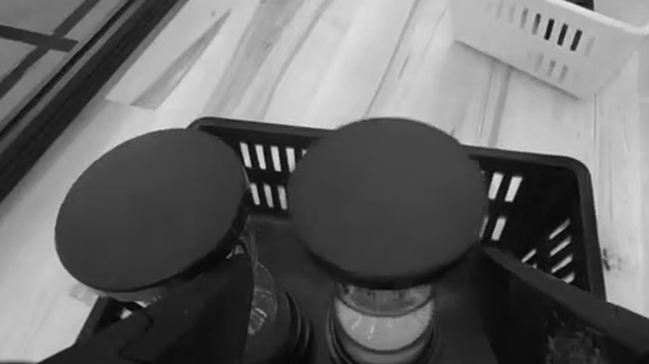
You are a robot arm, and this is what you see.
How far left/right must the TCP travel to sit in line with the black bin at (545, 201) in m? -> right by 0.072 m
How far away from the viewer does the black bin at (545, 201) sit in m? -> 0.168 m
